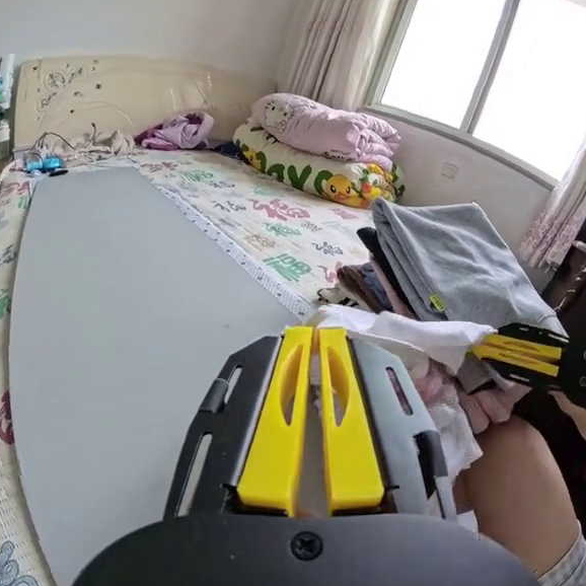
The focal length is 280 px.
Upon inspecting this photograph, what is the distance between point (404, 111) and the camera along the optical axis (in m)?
1.699

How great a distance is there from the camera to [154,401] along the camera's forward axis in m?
0.306

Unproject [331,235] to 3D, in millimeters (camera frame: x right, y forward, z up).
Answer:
(122, 920, 188)

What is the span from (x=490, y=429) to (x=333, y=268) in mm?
515

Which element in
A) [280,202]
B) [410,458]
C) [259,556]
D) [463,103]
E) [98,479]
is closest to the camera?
[259,556]

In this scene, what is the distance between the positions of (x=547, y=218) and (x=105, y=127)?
2553 mm

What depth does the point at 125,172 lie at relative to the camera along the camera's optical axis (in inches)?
41.44

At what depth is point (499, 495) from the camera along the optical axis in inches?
11.54

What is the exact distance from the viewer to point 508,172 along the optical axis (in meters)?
1.252

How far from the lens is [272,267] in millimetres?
667

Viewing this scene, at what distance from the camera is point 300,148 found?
1.413 metres

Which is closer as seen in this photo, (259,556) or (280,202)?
(259,556)

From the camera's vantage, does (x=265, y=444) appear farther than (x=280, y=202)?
No

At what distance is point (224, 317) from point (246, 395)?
15.41 inches

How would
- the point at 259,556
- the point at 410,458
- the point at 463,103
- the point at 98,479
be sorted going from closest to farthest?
the point at 259,556 < the point at 410,458 < the point at 98,479 < the point at 463,103

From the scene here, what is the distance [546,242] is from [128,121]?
2518mm

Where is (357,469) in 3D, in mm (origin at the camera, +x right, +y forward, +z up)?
(15, 60, -43)

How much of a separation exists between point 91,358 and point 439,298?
0.532 meters

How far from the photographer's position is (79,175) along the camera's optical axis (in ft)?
3.131

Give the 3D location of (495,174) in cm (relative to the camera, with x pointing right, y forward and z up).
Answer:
(113.4, 130.9, 70.8)

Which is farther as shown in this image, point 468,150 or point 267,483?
point 468,150

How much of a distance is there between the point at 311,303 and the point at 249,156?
1.328 metres

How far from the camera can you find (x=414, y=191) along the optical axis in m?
1.654
